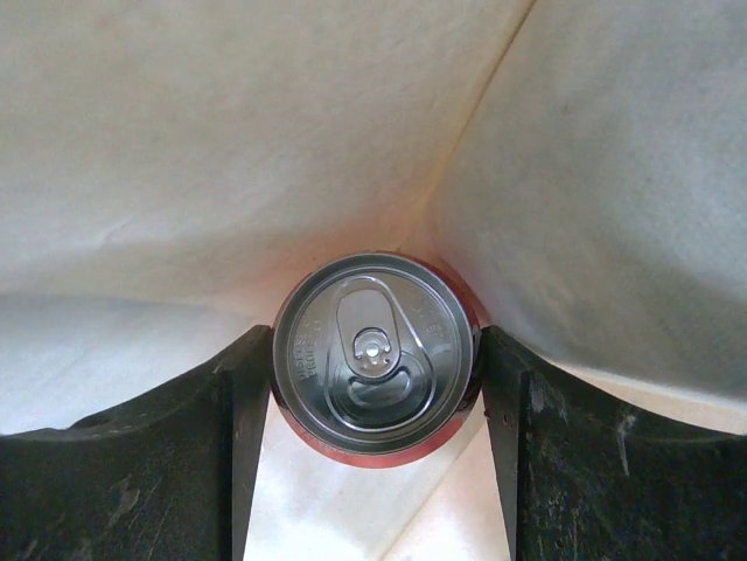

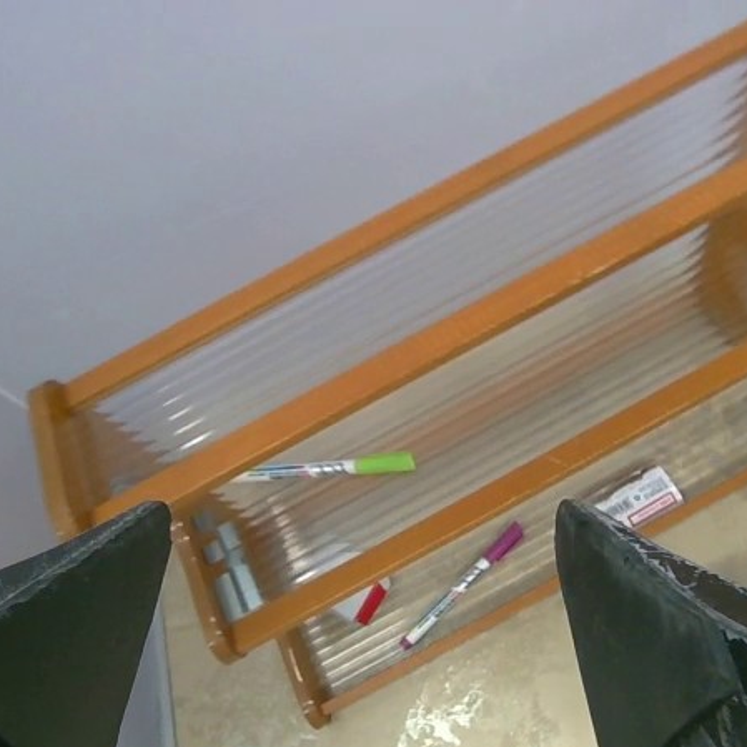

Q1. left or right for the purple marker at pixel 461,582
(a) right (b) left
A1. a

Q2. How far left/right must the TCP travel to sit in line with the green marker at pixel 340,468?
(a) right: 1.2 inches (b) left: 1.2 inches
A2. b

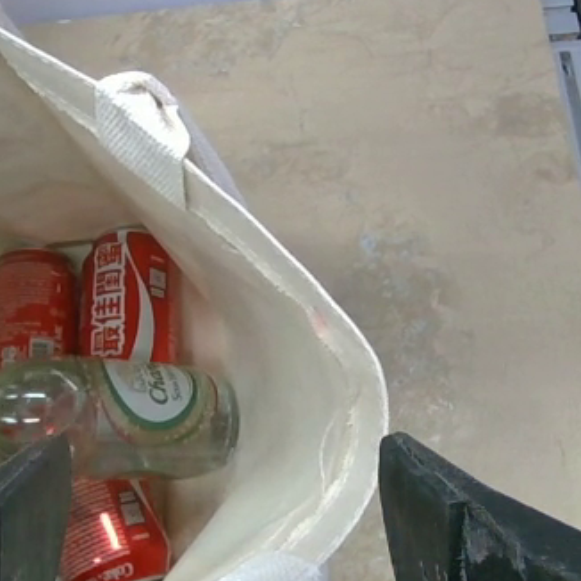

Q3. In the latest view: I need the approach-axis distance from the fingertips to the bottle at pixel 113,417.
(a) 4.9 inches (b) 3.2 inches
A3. a

